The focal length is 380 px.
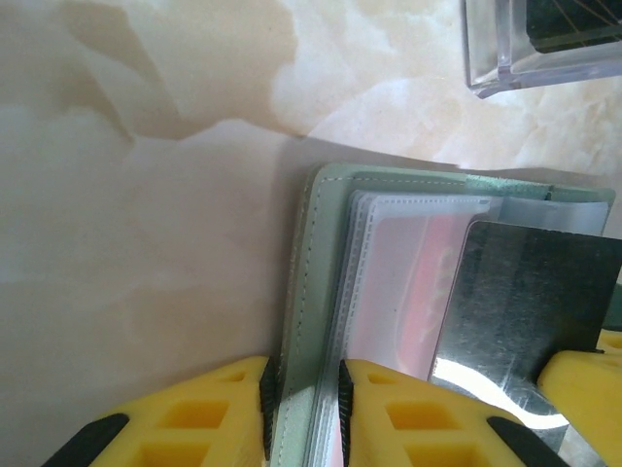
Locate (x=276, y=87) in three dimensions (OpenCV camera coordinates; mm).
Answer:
(-6, -30, 76)

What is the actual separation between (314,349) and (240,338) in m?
0.018

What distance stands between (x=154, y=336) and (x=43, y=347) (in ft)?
0.062

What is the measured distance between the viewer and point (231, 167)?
76 mm

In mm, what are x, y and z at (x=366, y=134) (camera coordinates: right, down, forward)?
(15, -25, 92)

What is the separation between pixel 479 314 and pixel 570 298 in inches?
1.15

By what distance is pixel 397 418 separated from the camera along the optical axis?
70 mm

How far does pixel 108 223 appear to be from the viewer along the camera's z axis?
2.63 inches

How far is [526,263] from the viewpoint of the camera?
11.6 centimetres

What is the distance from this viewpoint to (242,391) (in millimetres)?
72

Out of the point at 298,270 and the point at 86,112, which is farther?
the point at 298,270

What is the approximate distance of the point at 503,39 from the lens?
0.330 ft

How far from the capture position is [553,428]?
0.139 metres

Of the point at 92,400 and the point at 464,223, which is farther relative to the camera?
the point at 464,223

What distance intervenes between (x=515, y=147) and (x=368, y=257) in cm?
7.5

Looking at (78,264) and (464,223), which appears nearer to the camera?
(78,264)

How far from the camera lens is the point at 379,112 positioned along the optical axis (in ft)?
0.302

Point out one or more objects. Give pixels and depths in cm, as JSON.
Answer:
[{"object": "tray", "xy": [505, 68], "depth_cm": 10.2}, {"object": "holder", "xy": [316, 292], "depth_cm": 9.0}, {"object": "table", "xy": [146, 243], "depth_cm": 7.1}, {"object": "card", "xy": [525, 302], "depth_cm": 11.9}]
